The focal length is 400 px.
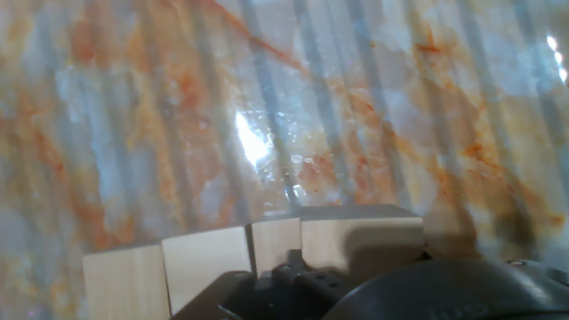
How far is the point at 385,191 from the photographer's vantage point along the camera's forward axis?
339 mm

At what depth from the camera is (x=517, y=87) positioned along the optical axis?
33.8 centimetres

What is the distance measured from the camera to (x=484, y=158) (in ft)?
1.104

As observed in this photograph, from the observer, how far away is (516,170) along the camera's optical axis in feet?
1.099

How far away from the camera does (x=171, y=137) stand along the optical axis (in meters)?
0.349

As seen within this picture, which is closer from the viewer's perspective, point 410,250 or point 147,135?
point 410,250

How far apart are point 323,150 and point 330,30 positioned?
0.342 ft

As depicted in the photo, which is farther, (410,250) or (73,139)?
(73,139)

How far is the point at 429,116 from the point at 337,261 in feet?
0.670

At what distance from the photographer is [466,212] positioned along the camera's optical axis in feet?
1.099

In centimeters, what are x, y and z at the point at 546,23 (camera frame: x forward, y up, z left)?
(33.9, 11.7, -21.6)

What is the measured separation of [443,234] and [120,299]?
0.255 metres

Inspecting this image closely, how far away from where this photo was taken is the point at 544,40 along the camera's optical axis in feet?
1.111

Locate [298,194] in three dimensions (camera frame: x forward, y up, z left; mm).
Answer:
(342, -28, -7)

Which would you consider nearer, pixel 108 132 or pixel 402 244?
pixel 402 244

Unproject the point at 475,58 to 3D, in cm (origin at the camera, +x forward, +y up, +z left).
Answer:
(34.1, 8.7, -15.6)

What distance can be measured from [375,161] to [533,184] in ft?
0.428

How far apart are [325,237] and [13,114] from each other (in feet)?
1.057

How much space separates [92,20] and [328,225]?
11.89 inches

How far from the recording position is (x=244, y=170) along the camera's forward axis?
34.5 centimetres

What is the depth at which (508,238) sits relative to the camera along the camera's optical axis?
0.333 meters
